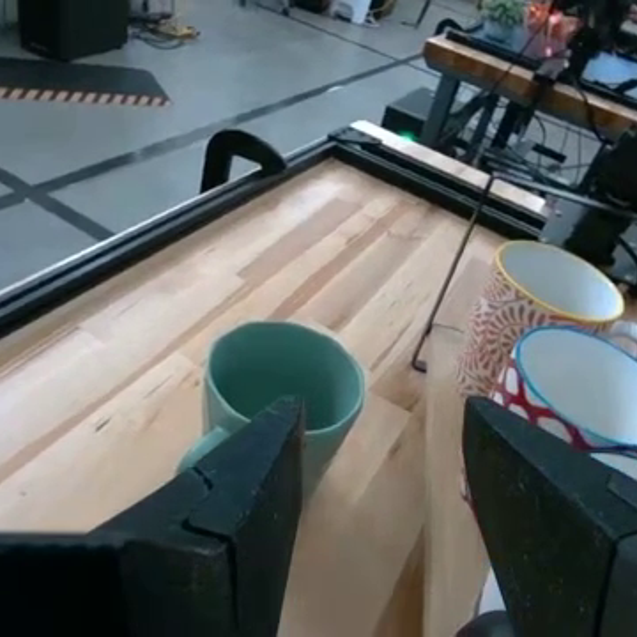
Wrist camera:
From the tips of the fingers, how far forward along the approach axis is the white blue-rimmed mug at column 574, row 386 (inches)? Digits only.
6.4
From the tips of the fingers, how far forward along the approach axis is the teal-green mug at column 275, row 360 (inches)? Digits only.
9.1
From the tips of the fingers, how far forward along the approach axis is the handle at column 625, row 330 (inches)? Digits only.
9.3
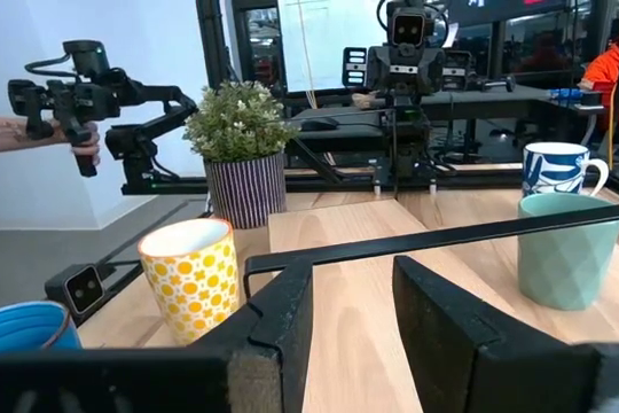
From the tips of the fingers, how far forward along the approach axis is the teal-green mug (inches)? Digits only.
8.4
